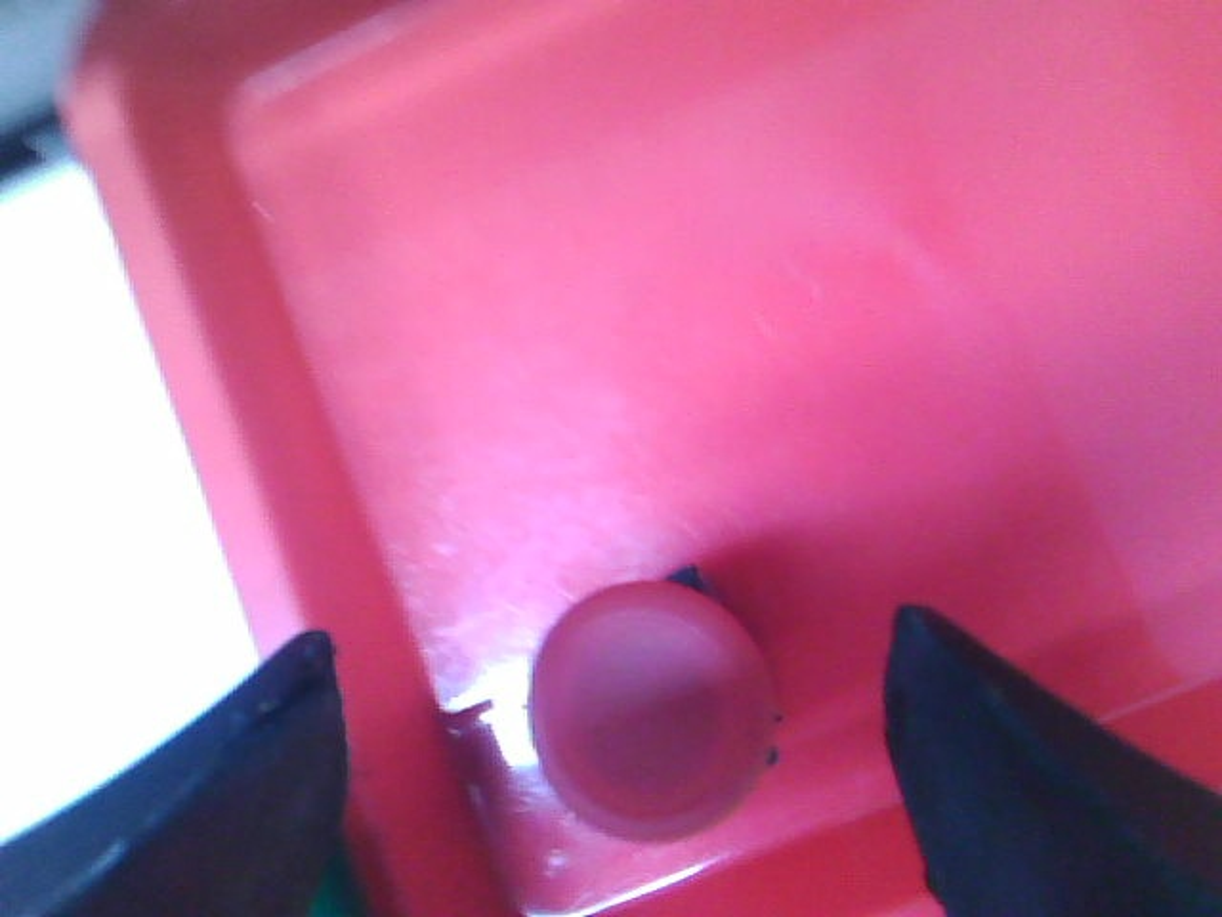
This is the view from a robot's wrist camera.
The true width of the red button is 3.6 cm.
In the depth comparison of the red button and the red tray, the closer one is the red button.
